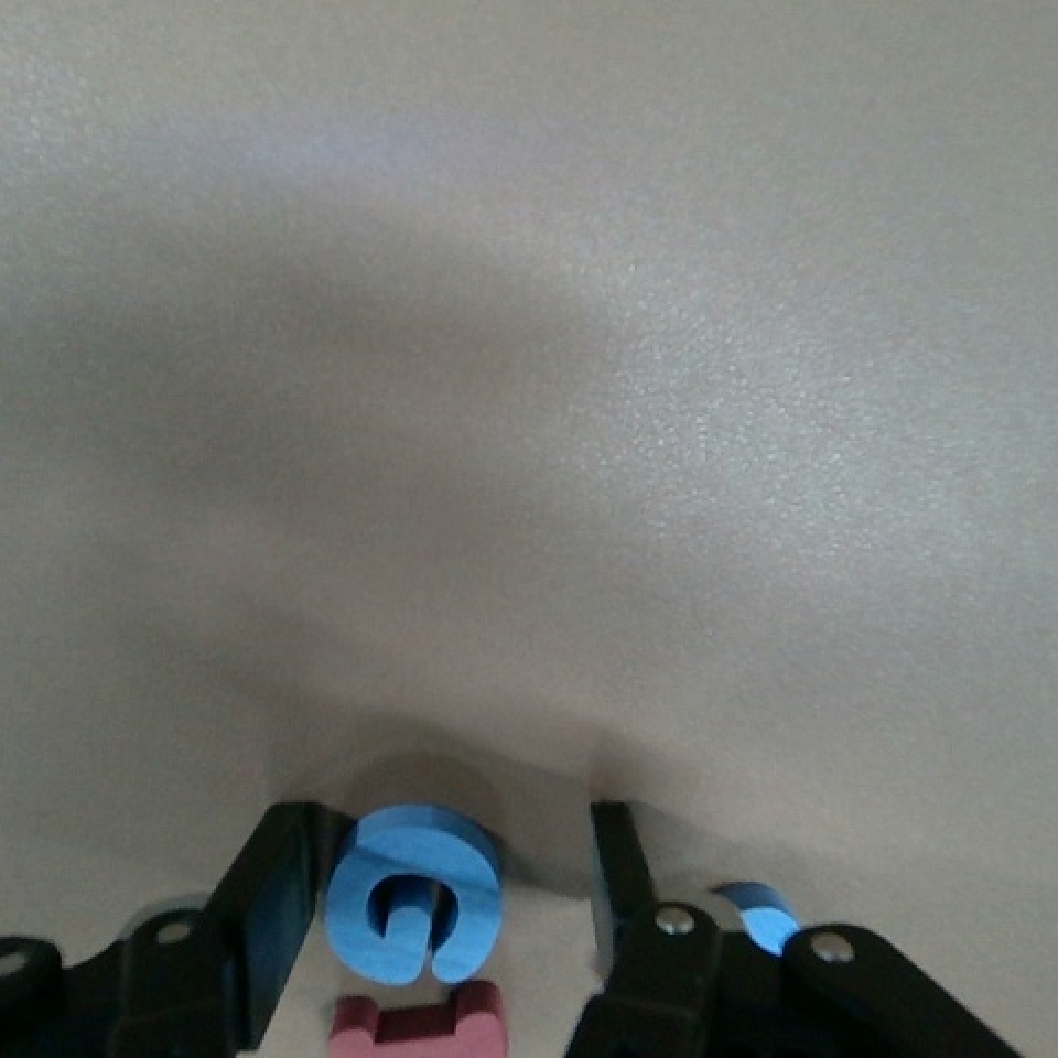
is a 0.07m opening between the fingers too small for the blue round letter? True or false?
False.

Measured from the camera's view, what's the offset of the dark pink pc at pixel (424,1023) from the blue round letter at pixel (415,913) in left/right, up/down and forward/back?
Right by 0.001m, down by 0.024m and forward by 0.008m.

